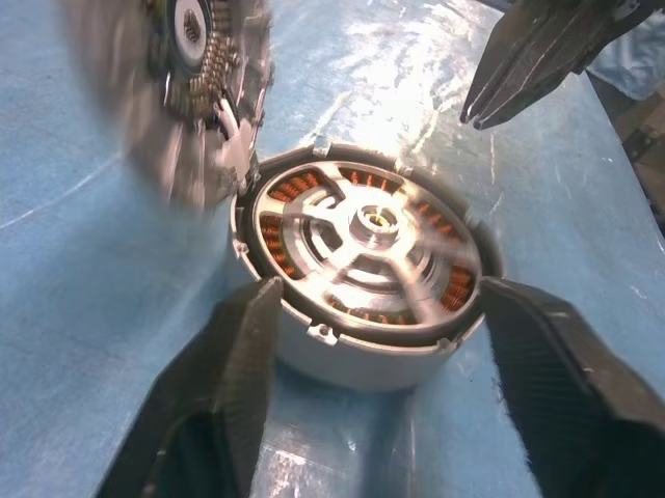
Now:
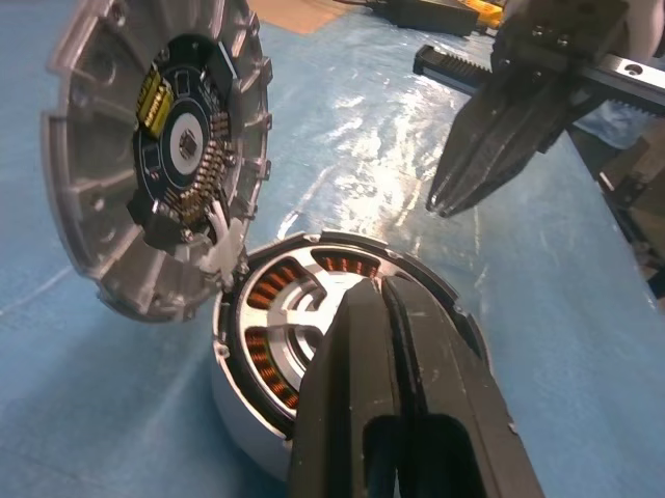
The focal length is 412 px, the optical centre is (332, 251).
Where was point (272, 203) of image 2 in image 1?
[291, 124]
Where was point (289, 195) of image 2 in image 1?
[307, 117]
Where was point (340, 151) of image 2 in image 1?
[356, 78]
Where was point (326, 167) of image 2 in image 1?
[343, 92]
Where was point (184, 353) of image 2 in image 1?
[212, 256]
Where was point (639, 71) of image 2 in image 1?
out of view
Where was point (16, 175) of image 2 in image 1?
[30, 83]
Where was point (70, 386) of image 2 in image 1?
[105, 280]
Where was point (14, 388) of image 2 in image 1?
[52, 279]
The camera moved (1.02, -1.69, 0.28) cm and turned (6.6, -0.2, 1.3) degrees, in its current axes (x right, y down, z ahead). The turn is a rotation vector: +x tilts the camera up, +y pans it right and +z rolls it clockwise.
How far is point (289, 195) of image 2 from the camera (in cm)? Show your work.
Same point in image 1: (307, 117)
Lens distortion: small
Without the rotation = (307, 117) rotated by (-6.6, 0.2, -1.3) degrees = (307, 168)
Shift in y = 168 - 195 = -27 px
Pixels from centre = 168 - 251 = -83 px
Depth = (focal length * move down - pixels from centre * move ahead) / shift = (412 * (-1.69) - (-83) * 0.28) / (-27) = (-696.28 - (-23.24)) / (-27) = -673.04 / (-27) = 24.9 cm
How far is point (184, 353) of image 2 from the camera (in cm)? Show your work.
Same point in image 1: (212, 256)
Lens distortion: small
Without the rotation = (212, 256) rotated by (-6.6, 0.2, -1.3) degrees = (213, 306)
Shift in y = 306 - 353 = -47 px
Pixels from centre = 306 - 251 = 55 px
Depth = (focal length * move down - pixels from centre * move ahead) / shift = (412 * (-1.69) - 55 * 0.28) / (-47) = (-696.28 - 15.4) / (-47) = -711.68 / (-47) = 15.1 cm
